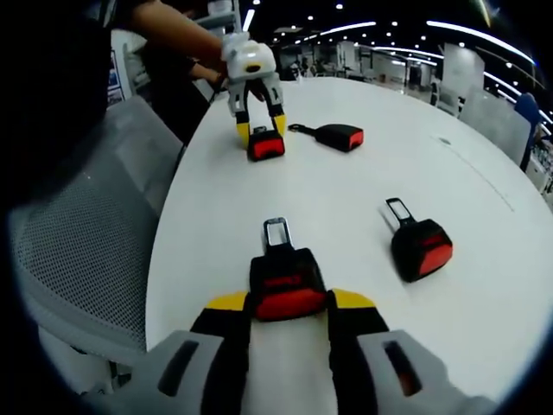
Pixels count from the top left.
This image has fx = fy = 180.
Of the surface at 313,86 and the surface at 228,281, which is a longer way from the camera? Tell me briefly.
The surface at 313,86 is deeper.
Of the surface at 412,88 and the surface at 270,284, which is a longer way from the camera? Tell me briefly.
The surface at 412,88 is deeper.
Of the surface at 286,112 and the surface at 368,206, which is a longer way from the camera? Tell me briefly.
The surface at 286,112 is deeper.
